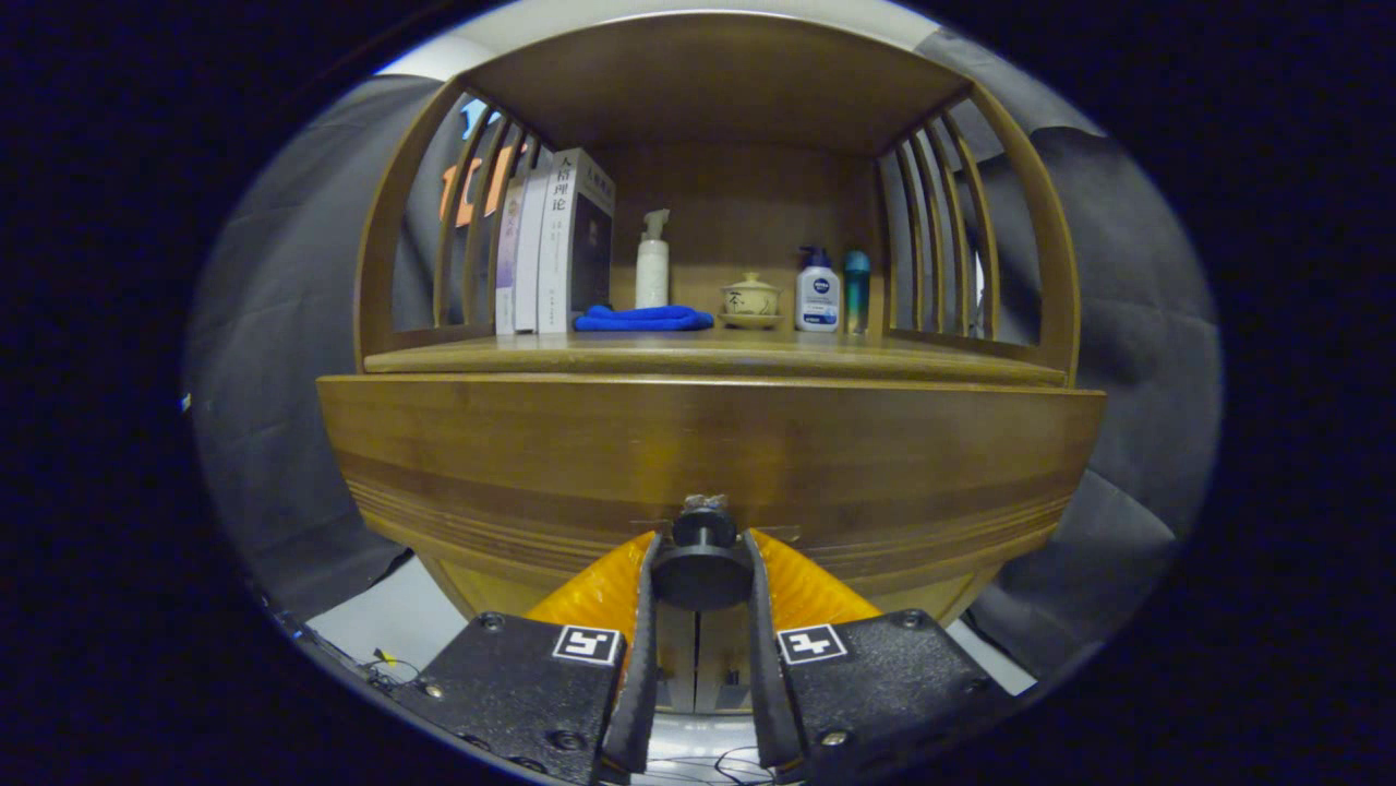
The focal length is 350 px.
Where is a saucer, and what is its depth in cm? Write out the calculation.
Position in the image: (749, 322)
Edges: (721, 320), (777, 322)
Apparent span = sqrt((777 - 721)^2 + (322 - 320)^2) = 56 px
True span: about 7.1 cm
Depth = focal length * true span / apparent span = 350 * 7.1 / 56 = 44.4 cm
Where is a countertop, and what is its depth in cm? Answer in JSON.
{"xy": [709, 355], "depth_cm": 14.7}
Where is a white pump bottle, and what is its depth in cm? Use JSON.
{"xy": [651, 262], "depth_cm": 42.8}
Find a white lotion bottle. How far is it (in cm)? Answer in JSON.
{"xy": [817, 292], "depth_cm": 44.6}
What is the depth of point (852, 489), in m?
0.146
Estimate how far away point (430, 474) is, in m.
0.154
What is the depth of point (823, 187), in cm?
42.7
